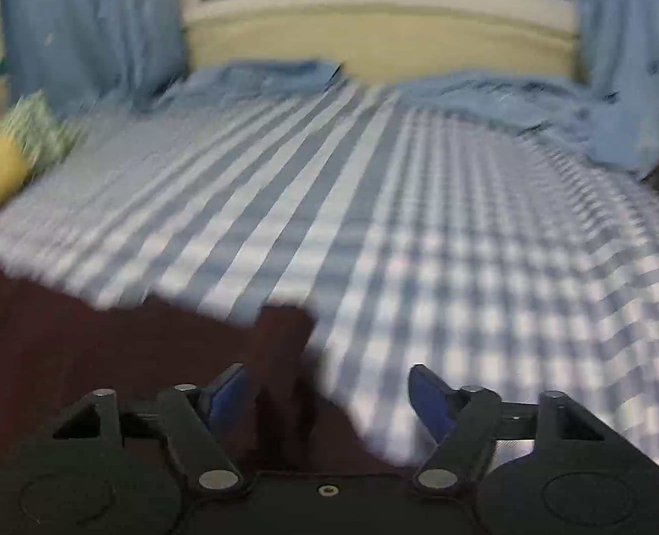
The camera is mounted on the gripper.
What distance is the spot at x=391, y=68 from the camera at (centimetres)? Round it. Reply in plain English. In camera coordinates, the spot at x=391, y=68 has a depth of 89 cm.
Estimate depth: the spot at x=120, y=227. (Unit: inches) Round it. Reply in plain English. Along the camera's viewing axis, the spot at x=120, y=227 is 17 in out.
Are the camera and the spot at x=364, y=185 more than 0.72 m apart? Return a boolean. False
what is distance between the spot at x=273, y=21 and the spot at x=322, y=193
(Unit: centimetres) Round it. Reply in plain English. distance from the spot at x=273, y=21 to the spot at x=322, y=193 is roughly 74 cm
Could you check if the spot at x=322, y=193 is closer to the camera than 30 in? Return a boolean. True
